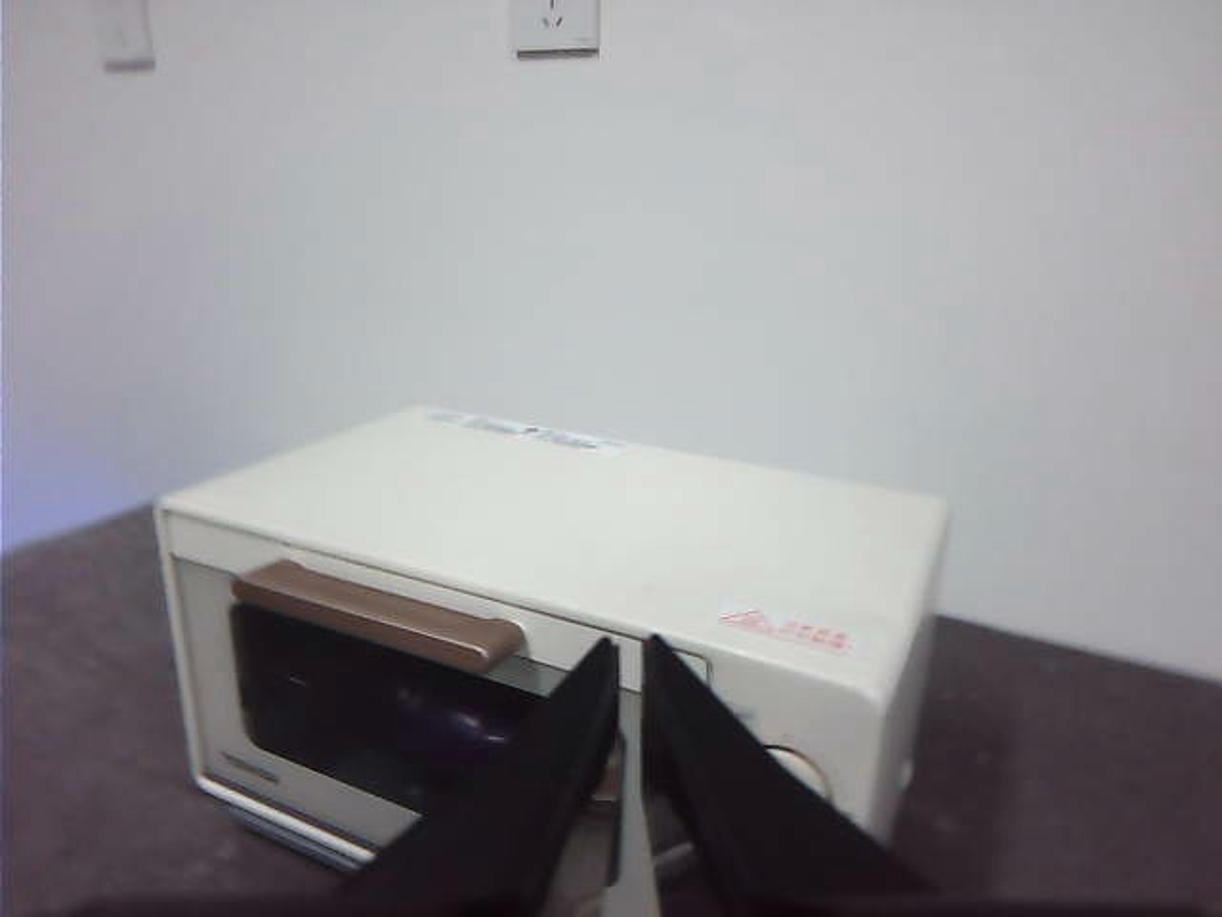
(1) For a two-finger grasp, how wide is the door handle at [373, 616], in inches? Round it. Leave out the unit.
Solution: 1
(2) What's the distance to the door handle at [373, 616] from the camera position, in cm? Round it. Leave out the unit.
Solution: 36
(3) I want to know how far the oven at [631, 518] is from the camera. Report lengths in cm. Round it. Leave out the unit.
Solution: 43
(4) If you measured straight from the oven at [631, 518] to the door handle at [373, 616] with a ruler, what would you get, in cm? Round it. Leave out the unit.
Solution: 13
